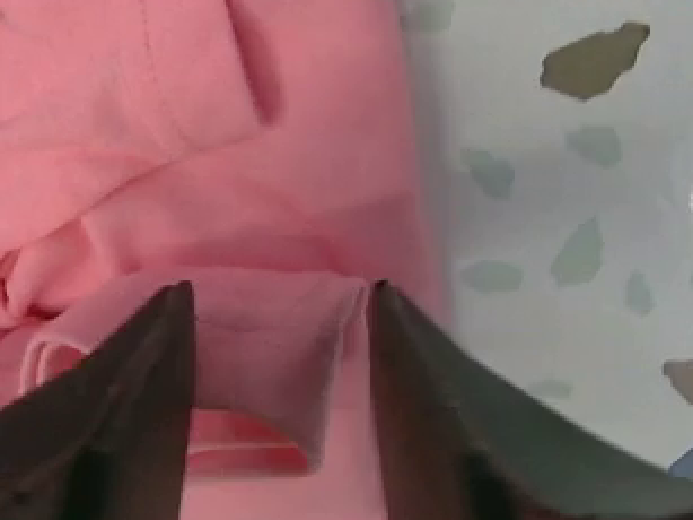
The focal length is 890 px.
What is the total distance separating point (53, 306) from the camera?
188 mm

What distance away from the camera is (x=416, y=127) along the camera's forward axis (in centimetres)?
17.0

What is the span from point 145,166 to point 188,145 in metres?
0.011

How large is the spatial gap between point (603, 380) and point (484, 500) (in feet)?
0.392

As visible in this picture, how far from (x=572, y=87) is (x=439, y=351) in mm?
70

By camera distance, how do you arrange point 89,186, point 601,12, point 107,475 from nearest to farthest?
1. point 107,475
2. point 601,12
3. point 89,186

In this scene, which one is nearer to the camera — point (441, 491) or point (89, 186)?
point (441, 491)

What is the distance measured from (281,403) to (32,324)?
0.235 feet

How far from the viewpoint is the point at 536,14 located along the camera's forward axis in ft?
0.517

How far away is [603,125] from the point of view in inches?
6.39

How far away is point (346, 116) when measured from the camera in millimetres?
164

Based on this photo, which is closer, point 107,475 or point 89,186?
point 107,475

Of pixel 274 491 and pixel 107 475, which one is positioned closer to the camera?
pixel 107 475

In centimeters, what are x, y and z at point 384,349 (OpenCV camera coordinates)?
(0.5, 1.3, 13.2)

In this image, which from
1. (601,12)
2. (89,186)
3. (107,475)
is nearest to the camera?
(107,475)

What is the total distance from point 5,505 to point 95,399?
0.119 feet

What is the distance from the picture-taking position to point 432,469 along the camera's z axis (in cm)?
9.1

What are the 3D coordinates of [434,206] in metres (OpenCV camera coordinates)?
(0.017, -0.011, 0.176)

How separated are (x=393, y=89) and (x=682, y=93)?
50 millimetres

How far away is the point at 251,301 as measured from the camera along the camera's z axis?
160 millimetres

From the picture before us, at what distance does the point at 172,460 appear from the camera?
12.1cm

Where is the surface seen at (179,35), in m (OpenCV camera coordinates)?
(-0.031, -0.042, 0.161)

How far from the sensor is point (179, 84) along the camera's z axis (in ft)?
0.535
